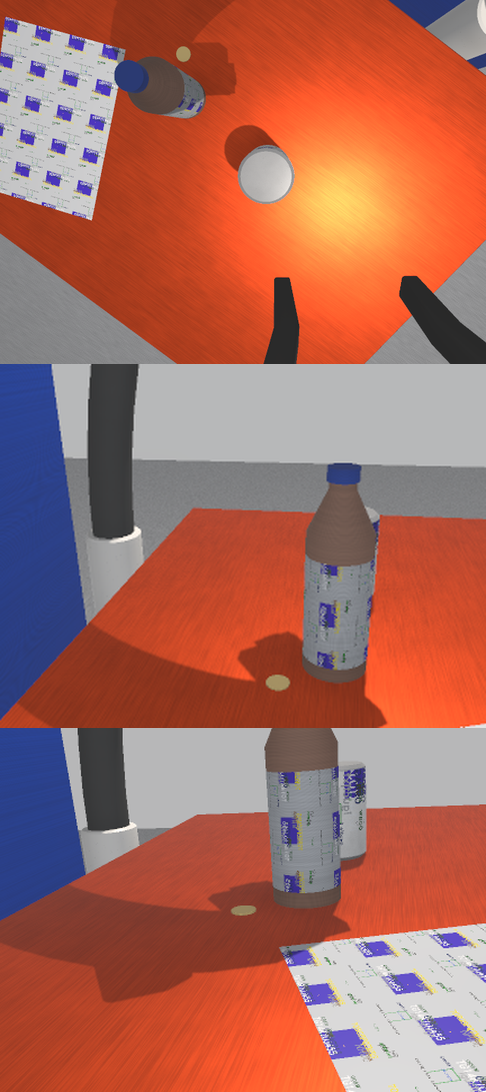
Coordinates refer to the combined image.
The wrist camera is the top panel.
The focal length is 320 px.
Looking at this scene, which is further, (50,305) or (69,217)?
(50,305)

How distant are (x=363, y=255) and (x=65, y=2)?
63.5cm

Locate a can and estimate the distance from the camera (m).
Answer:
[266,174], 0.408 m

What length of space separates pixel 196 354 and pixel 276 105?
46.7cm

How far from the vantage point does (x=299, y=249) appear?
0.533 meters

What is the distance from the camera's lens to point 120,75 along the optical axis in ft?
1.019

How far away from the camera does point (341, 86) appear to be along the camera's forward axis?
0.486 m

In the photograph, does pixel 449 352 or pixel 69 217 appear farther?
pixel 69 217

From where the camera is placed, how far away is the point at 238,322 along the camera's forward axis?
1.853 ft

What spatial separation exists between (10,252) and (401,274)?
163.6 centimetres

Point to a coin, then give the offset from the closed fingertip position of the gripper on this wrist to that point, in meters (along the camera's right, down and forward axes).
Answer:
(183, 54), offset (-0.136, -0.245, 0.371)

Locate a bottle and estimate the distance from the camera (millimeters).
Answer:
(160,87), 344 millimeters

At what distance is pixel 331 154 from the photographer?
504mm

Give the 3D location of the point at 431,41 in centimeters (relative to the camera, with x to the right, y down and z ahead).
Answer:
(27.6, -20.7, 46.5)

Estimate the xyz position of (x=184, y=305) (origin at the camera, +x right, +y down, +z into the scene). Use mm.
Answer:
(-106, 222, 570)

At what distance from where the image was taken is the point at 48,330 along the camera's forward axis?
1500 millimetres

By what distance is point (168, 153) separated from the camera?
529 mm

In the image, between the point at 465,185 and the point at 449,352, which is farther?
the point at 465,185

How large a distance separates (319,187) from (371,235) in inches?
4.56

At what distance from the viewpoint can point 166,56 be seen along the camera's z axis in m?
0.505
